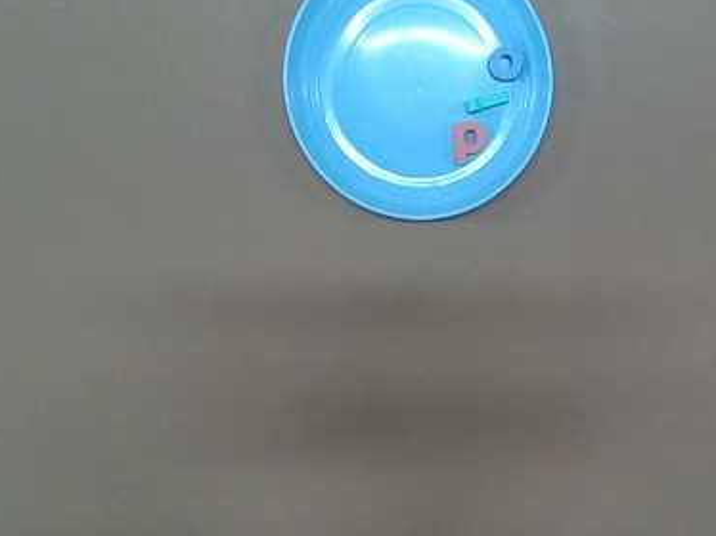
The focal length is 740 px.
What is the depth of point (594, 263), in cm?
60.7
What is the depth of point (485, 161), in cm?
57.5
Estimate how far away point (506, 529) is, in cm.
67.2
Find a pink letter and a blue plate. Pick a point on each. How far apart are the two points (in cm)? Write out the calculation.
Pink letter: pixel (471, 144), depth ≈ 57.4 cm
Blue plate: pixel (381, 73), depth ≈ 55.9 cm
Difference across the image ≈ 8.5 cm
Depth difference = 57.4 - 55.9 = 1.5 cm
Total distance = √(difference across the image² + depth difference²) = √(8.5² + 1.5²) = 8.6 cm
